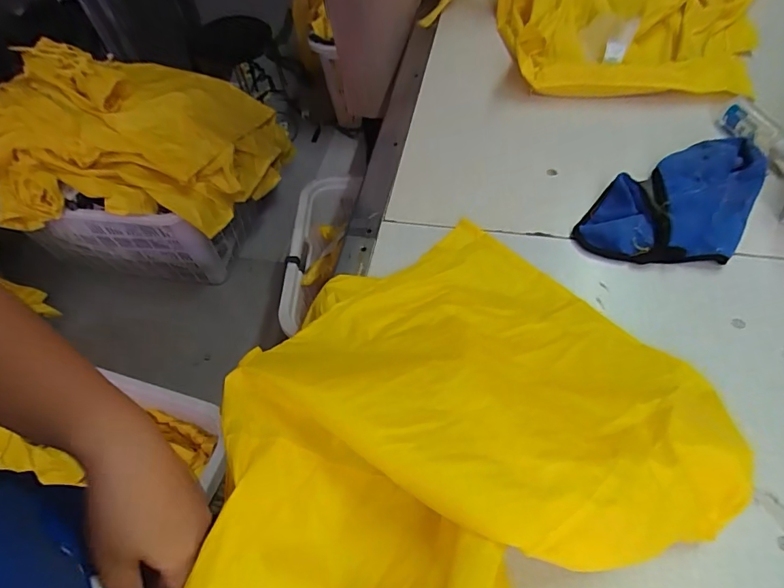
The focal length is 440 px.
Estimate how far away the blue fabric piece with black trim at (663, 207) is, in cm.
63.3
